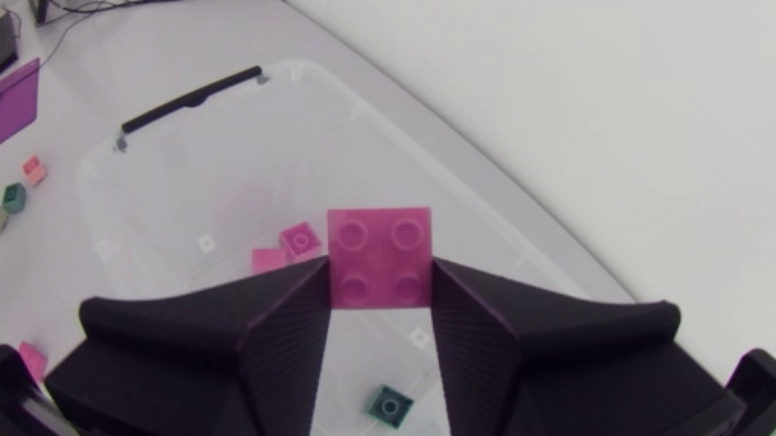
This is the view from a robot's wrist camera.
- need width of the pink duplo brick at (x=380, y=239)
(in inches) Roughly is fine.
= 1
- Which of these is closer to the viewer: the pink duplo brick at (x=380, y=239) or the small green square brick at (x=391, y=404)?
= pink duplo brick
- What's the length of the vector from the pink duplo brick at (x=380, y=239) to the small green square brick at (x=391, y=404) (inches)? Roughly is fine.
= 9
